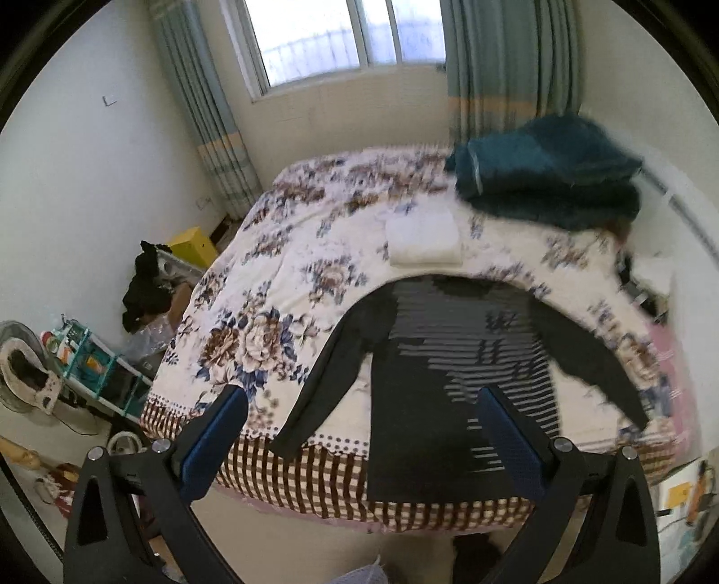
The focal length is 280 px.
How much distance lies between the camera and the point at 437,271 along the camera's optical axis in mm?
821

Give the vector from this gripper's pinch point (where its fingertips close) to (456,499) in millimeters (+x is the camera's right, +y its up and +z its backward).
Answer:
(191, -359, -305)

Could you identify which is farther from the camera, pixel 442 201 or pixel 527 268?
pixel 442 201

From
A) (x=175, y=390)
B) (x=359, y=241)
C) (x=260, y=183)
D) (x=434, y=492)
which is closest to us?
(x=434, y=492)

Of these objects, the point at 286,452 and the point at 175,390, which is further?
the point at 175,390

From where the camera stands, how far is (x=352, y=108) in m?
1.45

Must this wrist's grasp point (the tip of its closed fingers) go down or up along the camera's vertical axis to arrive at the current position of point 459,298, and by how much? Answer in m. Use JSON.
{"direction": "up", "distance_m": 0.055}

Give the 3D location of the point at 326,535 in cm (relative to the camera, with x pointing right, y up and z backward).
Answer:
(-13.4, -84.6, -74.9)

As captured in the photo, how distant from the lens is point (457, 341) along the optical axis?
0.67 meters

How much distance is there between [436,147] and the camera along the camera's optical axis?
1.34 meters

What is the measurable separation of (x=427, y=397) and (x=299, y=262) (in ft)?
2.04

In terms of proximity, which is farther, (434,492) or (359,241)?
(359,241)

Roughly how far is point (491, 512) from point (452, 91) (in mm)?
1857

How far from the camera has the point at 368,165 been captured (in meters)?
1.32

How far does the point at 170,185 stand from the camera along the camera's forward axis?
4.920 ft

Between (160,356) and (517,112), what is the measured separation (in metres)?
2.53

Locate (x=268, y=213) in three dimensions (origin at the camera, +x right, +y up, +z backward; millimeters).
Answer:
(-441, 437, -1200)

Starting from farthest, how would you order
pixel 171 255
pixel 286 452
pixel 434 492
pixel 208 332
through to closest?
pixel 171 255 → pixel 208 332 → pixel 286 452 → pixel 434 492

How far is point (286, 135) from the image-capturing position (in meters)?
1.65

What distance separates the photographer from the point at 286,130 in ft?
5.32

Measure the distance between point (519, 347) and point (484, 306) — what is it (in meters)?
0.15

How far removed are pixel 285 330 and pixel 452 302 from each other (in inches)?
18.84

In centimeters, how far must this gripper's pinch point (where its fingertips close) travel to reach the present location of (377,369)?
53.5

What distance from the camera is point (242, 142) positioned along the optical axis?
1.67m

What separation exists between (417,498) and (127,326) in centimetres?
171.1

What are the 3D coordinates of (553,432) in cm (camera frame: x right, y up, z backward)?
(43.8, -28.9, -47.0)

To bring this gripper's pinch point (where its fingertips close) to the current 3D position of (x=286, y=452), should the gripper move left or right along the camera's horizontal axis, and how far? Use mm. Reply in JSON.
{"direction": "left", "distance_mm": 169}
